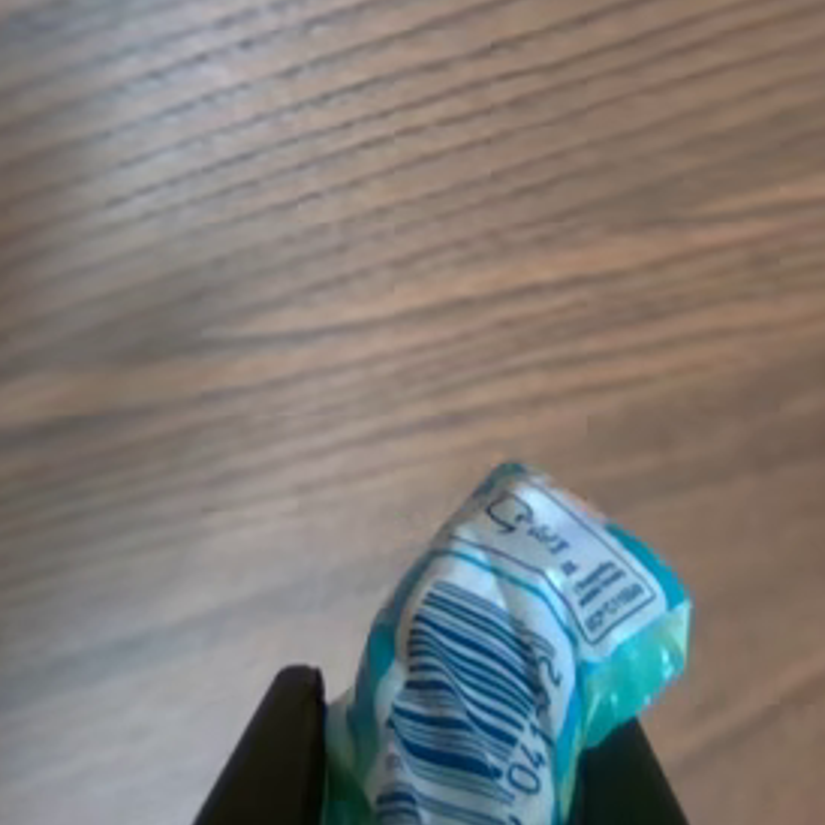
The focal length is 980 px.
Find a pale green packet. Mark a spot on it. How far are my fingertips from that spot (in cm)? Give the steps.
Where the fingertips would meet: at (387, 729), depth ≈ 9.5 cm
Pale green packet: at (525, 651), depth ≈ 7.2 cm
Ahead = object depth − fingertip depth = 7.2 − 9.5 = -2.3 cm
Right of the fingertips ≈ 1.0 cm
Down from the fingertips ≈ -1.4 cm
Straight-line distance = √(ahead² + right² + down²) = √((-2.3)² + 1.0² + (-1.4)²) = 2.9 cm
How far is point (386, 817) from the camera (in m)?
0.066
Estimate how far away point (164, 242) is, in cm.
23.3
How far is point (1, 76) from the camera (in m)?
0.213
